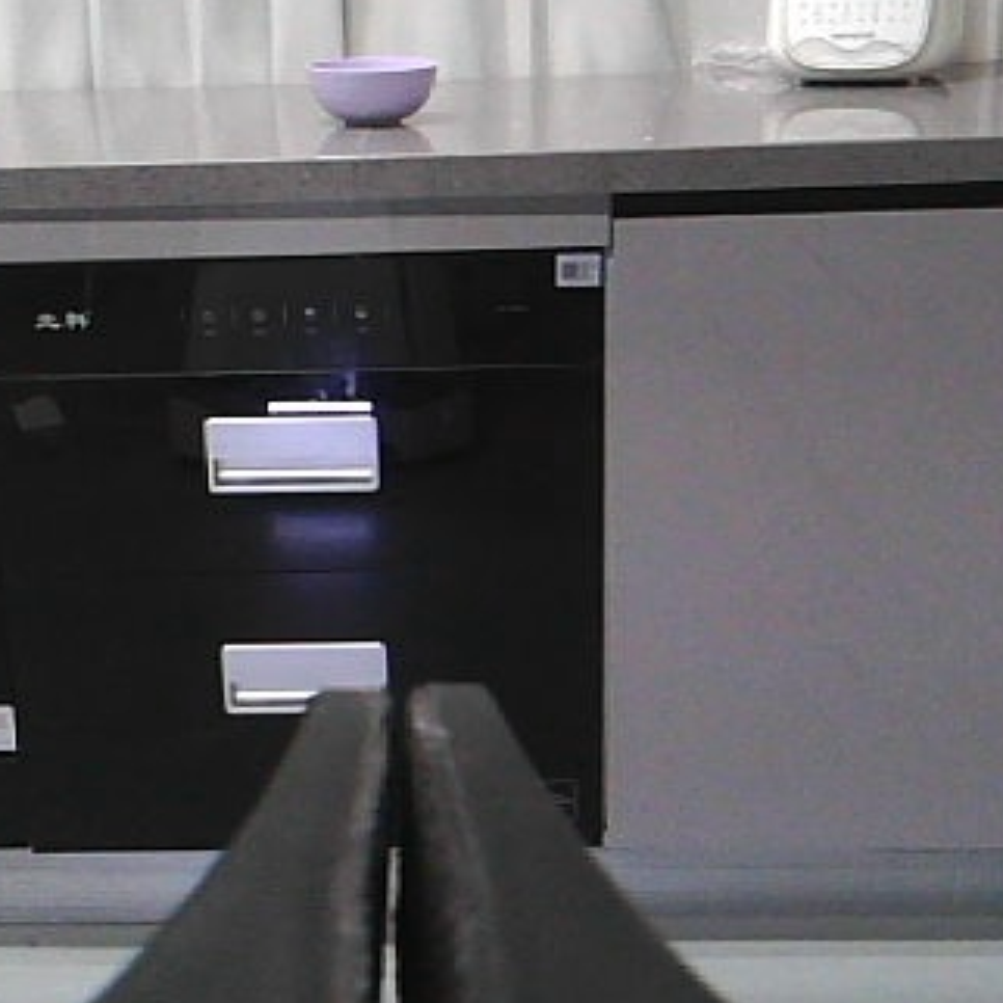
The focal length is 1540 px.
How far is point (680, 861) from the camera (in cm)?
158.5
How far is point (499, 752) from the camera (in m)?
0.10
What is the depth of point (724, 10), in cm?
191.5
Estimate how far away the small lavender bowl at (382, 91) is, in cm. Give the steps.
Physical size ≈ 11.2 cm
Endpoints: (313, 91), (428, 91)
Size in the image = 428 − 313 = 115 px
Distance = focal length × physical size / size in the image = 1540 × 11.2 / 115 = 150.0 cm
